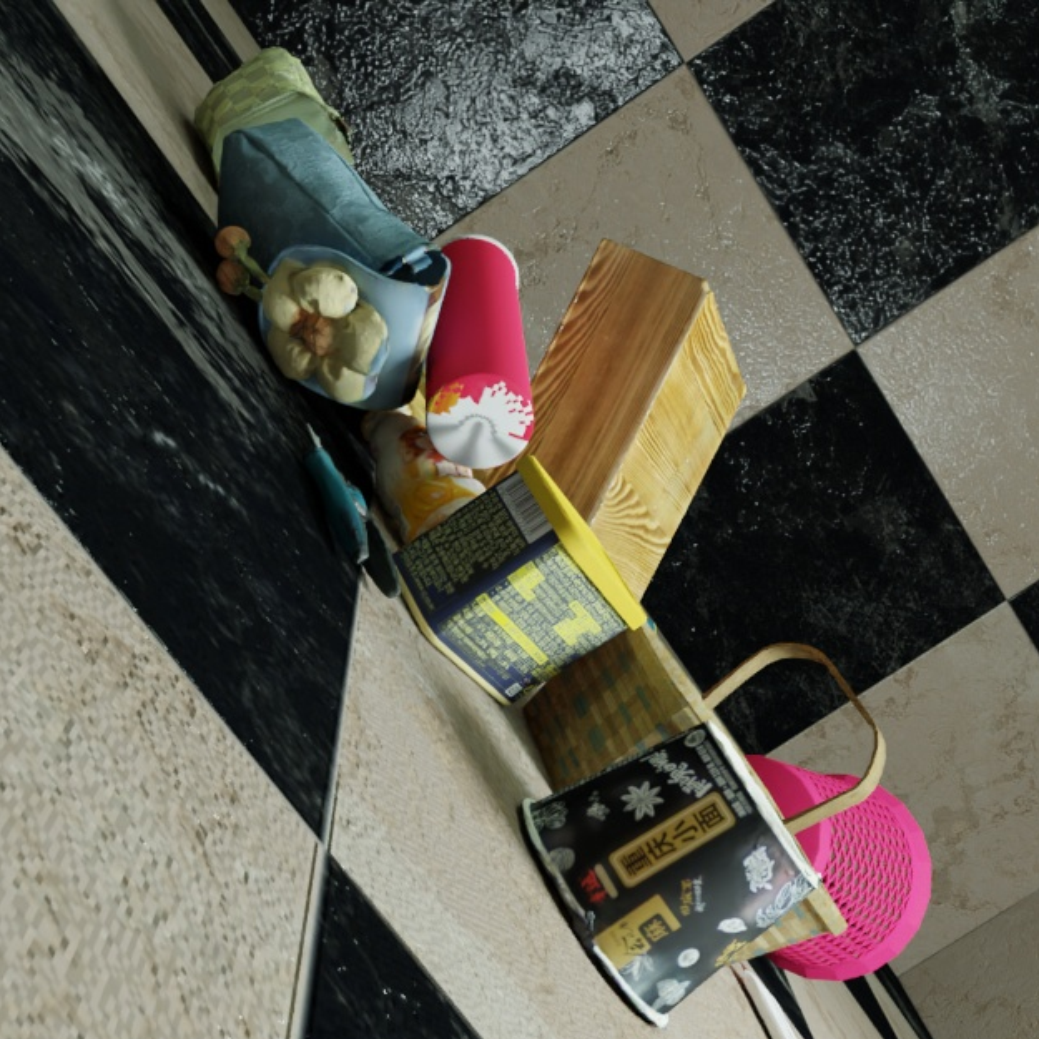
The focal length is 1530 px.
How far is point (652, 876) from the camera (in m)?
0.74
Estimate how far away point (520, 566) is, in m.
0.87
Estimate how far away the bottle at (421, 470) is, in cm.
98.9
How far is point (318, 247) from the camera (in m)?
0.89
